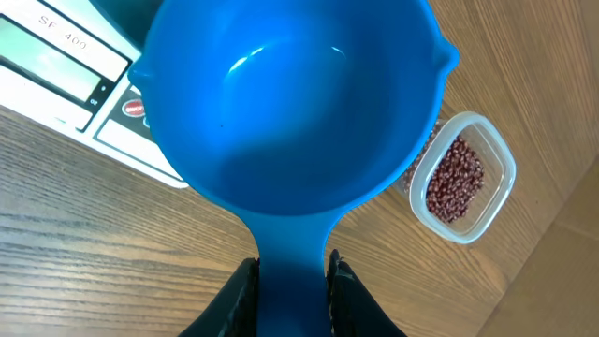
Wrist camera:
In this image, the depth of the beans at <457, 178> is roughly 34.0 cm.
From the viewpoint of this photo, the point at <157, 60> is 9.3 cm away.
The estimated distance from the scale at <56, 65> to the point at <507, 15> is 45.9 cm.
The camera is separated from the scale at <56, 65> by 17.0 cm.
